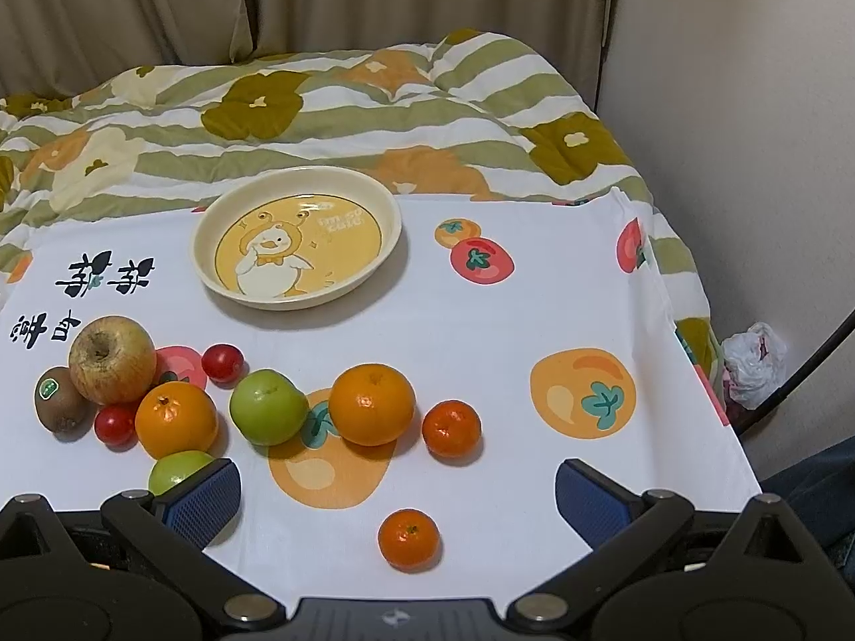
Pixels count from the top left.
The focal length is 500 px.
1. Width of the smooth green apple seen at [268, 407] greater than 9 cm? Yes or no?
No.
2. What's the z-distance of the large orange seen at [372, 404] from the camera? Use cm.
Around 32.0 cm.
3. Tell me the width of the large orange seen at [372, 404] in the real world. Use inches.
2.3 in
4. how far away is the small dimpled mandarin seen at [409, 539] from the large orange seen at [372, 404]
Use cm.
approx 9.0 cm
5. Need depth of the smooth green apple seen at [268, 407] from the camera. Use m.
Close to 0.317 m.
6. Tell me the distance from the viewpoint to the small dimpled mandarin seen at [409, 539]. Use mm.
278 mm from the camera.
